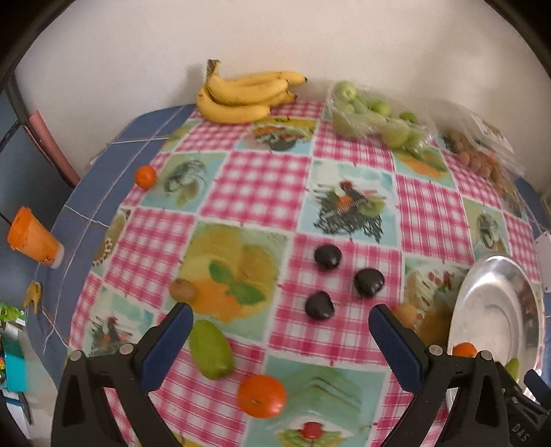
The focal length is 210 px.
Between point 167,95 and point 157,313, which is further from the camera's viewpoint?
point 167,95

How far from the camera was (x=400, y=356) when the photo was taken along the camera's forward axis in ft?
0.226

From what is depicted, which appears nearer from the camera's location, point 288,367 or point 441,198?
point 288,367

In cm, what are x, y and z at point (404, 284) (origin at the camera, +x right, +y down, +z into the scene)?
(13.1, 4.5, 19.1)

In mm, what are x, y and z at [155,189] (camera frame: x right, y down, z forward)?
(-194, -83, 284)

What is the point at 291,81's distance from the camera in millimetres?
312

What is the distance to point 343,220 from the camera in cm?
23.2

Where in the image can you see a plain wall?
[276, 34]

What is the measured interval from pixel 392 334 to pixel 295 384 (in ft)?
0.400

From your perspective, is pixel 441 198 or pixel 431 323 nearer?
pixel 431 323

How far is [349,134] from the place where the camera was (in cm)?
28.5

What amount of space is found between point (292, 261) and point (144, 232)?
0.202 meters

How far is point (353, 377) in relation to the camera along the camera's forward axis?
155mm

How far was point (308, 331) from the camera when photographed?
0.180 metres

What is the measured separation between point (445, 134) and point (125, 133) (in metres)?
0.812

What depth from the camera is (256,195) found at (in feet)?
0.844

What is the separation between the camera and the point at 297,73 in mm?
311

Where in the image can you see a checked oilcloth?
[248,182]

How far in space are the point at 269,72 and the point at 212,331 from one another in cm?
44.4
